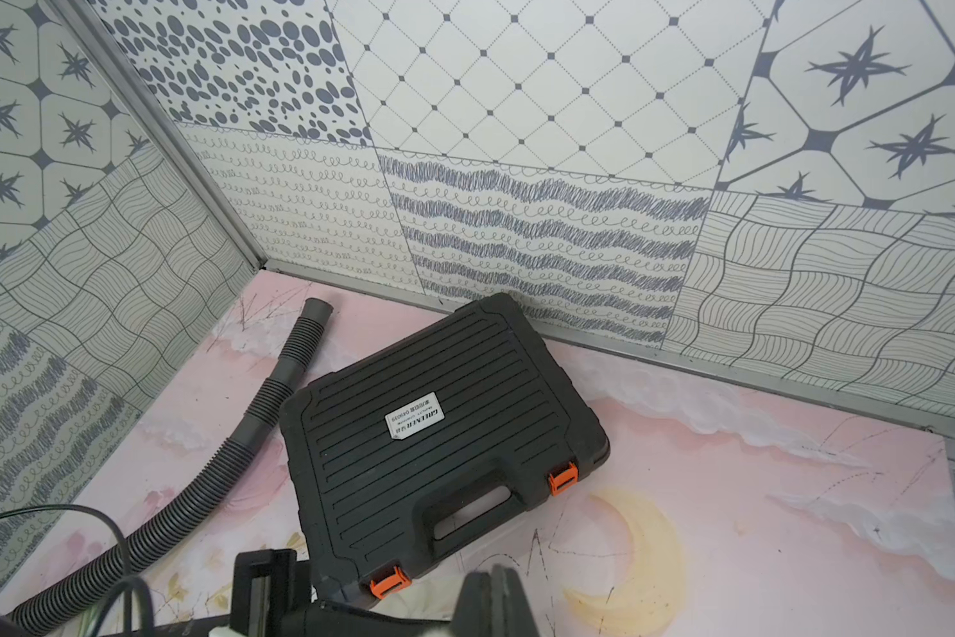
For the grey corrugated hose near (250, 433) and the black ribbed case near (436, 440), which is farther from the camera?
grey corrugated hose
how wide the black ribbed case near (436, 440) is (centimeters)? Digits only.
35.9
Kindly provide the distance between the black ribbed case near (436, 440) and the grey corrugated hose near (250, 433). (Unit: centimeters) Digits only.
29.0
